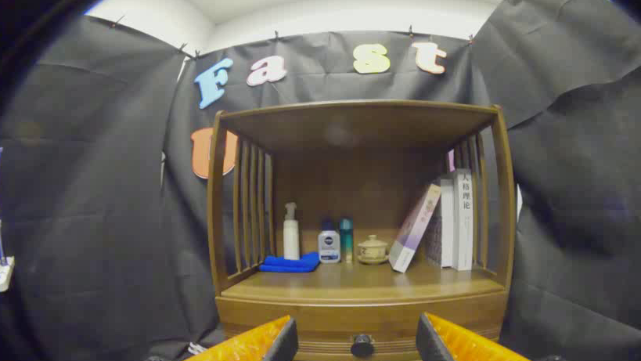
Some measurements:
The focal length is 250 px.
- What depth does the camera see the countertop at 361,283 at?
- Roughly 18.1 in.
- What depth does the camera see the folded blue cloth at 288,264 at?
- Roughly 23.4 in.
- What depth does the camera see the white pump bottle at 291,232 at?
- Roughly 28.2 in.
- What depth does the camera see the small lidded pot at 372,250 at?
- Roughly 25.1 in.
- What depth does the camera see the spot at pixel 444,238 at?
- Roughly 20.7 in.
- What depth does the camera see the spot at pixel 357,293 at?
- Roughly 15.8 in.
